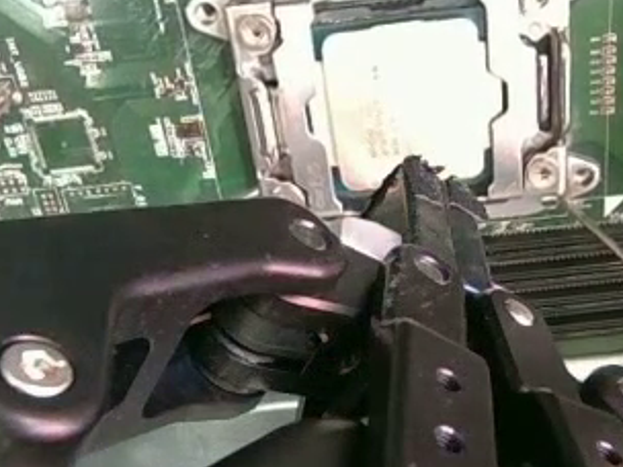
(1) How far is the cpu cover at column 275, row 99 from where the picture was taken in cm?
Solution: From the viewpoint of this photo, the cpu cover at column 275, row 99 is 20.9 cm away.
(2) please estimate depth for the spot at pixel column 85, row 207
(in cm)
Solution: From the viewpoint of this photo, the spot at pixel column 85, row 207 is 23.4 cm away.
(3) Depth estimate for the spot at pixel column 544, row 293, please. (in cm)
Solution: Measured from the camera, the spot at pixel column 544, row 293 is 23.8 cm away.
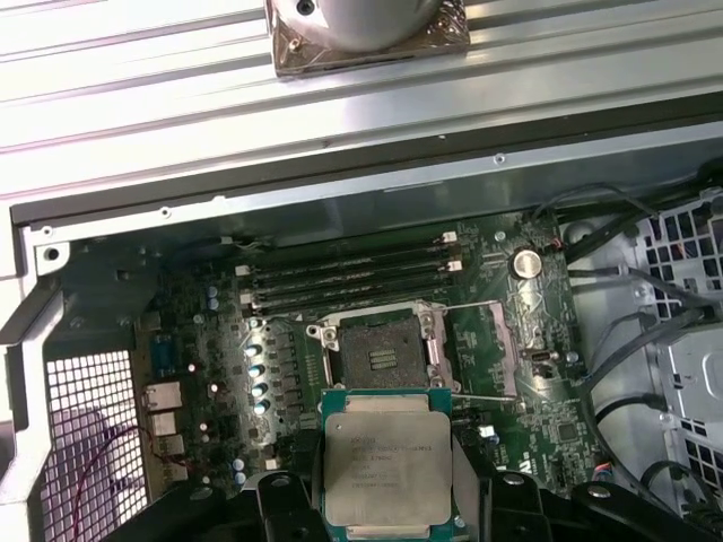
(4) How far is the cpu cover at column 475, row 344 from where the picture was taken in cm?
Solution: From the viewpoint of this photo, the cpu cover at column 475, row 344 is 32.3 cm away.
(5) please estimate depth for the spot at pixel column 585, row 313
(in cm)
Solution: From the viewpoint of this photo, the spot at pixel column 585, row 313 is 33.6 cm away.
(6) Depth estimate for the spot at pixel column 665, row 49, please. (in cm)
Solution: Measured from the camera, the spot at pixel column 665, row 49 is 35.1 cm away.
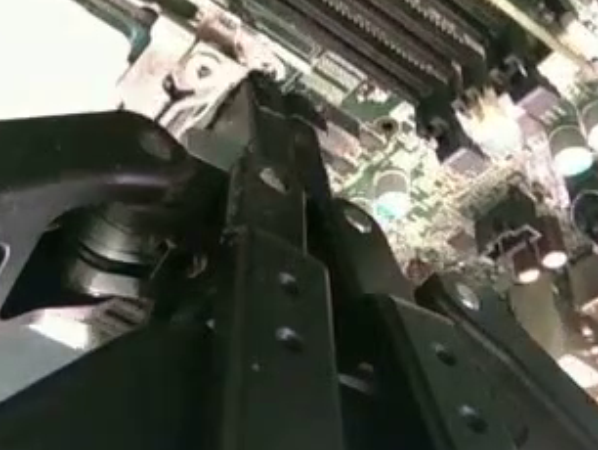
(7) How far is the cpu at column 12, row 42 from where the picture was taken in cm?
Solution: From the viewpoint of this photo, the cpu at column 12, row 42 is 16.2 cm away.
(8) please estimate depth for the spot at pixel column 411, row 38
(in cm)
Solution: From the viewpoint of this photo, the spot at pixel column 411, row 38 is 16.2 cm away.
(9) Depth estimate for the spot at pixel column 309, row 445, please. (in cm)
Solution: Measured from the camera, the spot at pixel column 309, row 445 is 7.1 cm away.
